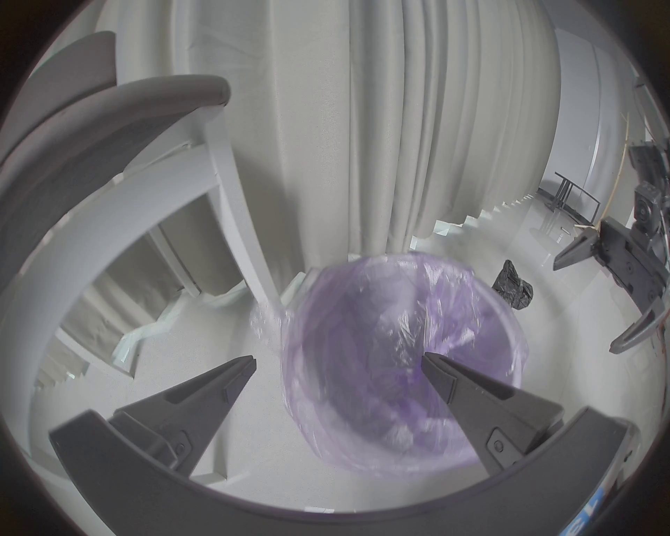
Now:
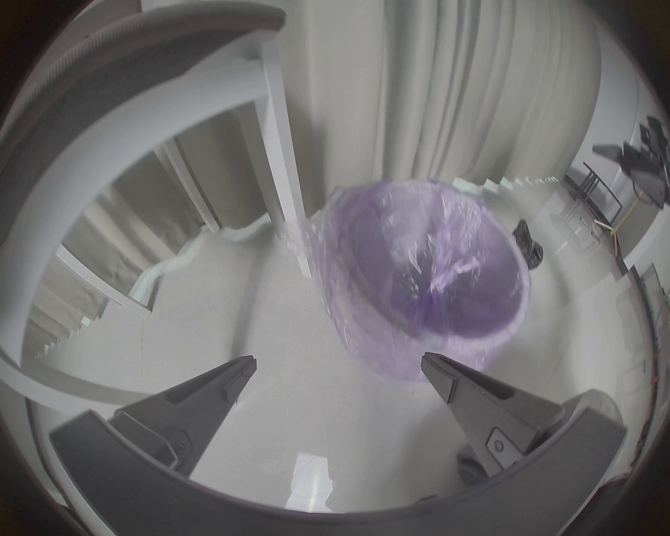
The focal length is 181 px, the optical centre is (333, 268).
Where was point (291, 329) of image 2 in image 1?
[277, 406]
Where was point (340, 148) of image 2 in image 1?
[315, 212]
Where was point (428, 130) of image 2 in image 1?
[404, 183]
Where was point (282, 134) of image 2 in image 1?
[241, 222]
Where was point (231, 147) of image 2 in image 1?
[204, 215]
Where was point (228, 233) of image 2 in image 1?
[207, 299]
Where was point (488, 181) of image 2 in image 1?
[468, 217]
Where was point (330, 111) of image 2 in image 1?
[301, 175]
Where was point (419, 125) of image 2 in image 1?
[394, 180]
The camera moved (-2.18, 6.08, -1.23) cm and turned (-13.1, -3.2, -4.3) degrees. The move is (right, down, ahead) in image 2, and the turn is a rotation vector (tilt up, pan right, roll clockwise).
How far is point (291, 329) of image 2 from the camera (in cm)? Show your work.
Match in image 1: (277, 406)
Lens distortion: too large to triangulate
Depth by eye: about 36.2 cm
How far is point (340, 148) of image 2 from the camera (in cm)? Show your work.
Match in image 1: (315, 212)
Lens distortion: too large to triangulate
Depth by eye: about 35.6 cm
